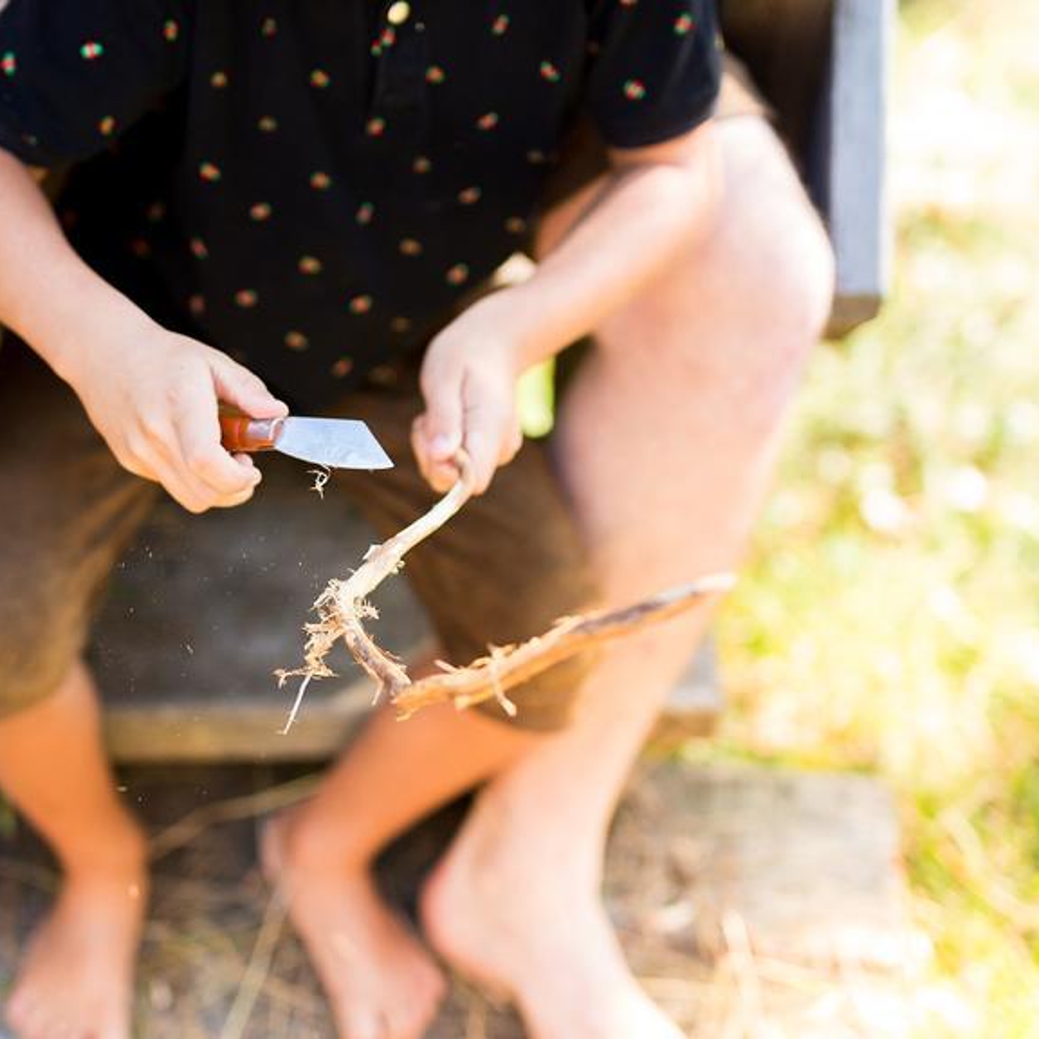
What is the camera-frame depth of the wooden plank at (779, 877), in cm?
153.3
